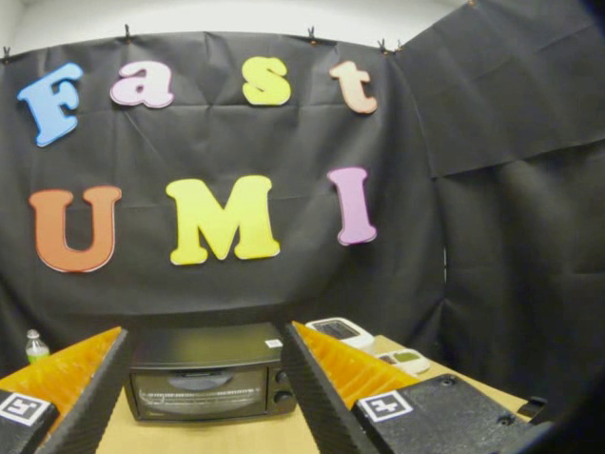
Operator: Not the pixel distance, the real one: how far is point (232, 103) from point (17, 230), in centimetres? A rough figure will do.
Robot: Straight line: 89 cm.
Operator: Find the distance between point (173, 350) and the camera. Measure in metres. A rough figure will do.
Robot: The camera is 0.55 m from point (173, 350).
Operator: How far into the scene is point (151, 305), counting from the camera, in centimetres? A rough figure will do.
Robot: Looks like 80 cm.
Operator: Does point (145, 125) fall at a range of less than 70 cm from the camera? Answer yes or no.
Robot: no
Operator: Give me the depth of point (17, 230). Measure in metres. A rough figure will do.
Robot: I'd estimate 0.63 m.
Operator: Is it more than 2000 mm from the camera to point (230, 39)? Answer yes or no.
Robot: no
